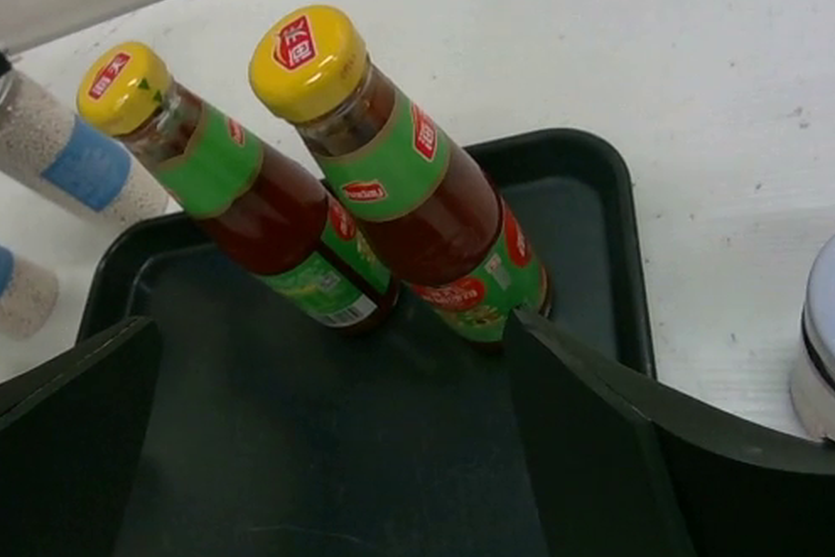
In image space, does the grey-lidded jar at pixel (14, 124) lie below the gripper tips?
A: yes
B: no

B

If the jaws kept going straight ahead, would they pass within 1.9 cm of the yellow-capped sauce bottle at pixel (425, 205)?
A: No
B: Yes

A

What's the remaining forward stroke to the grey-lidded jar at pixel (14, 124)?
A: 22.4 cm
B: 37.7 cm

A

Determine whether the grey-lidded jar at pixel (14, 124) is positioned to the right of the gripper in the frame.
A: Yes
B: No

B

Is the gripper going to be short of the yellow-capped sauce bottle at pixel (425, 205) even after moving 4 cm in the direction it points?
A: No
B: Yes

B

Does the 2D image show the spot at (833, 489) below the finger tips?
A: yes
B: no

A

